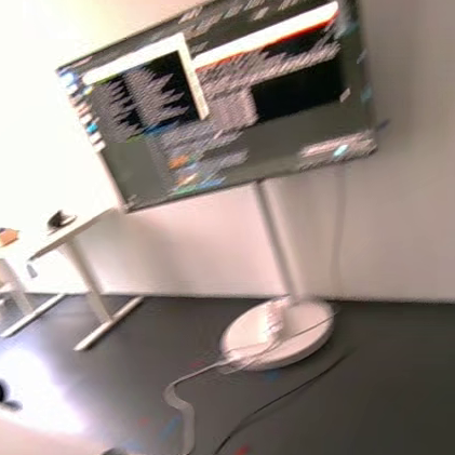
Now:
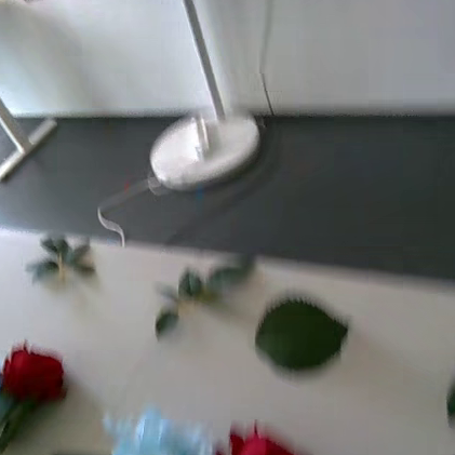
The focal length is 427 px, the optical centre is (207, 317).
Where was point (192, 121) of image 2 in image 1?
[267, 307]
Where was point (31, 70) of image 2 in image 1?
[127, 258]
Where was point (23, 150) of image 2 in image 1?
[109, 323]
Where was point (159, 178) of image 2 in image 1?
[231, 361]
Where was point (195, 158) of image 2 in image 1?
[267, 341]
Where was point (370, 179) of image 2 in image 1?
out of view
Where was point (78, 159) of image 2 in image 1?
[157, 334]
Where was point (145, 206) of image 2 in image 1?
[216, 386]
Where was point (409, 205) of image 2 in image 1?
out of view
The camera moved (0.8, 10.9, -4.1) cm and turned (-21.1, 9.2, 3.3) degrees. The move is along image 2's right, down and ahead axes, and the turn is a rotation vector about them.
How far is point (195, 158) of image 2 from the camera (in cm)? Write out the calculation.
Match in image 1: (267, 341)
Lens distortion: small
Without the rotation = (267, 341) rotated by (21.1, -9.2, -3.3) degrees = (195, 178)
Parallax in y = 178 - 158 = 20 px
Pixels from centre = 178 - 317 = -139 px
Depth = (focal length * move down - pixels from centre * move ahead) / parallax = (427 * 10.9 - (-139) * (-4.1)) / 20 = (4654.3 - 569.9) / 20 = 4084.4 / 20 = 204.2 cm
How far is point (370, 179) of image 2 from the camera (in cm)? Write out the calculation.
Match in image 1: out of view, so can't triangulate
Depth: about 166.2 cm
